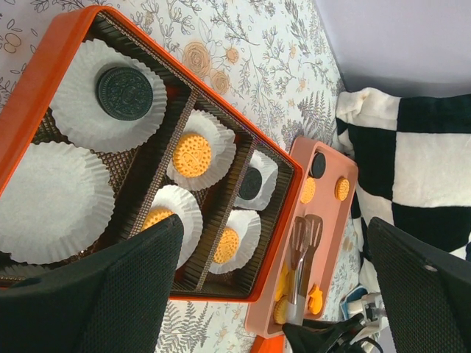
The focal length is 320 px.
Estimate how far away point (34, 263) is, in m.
0.243
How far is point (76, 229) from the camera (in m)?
0.265
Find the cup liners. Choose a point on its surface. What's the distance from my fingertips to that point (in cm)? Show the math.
Where the fingertips would meet: at (275, 219), depth ≈ 14.9 cm
Cup liners: at (48, 202), depth ≈ 24.7 cm
Forward = object depth - fingertip depth = 24.7 - 14.9 = 9.8 cm
Right of the fingertips ≈ -18.1 cm
Down from the fingertips ≈ -0.1 cm
Straight-line distance = √(forward² + right² + down²) = √(9.8² + (-18.1)² + (-0.1)²) = 20.6 cm
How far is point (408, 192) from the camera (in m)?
0.613
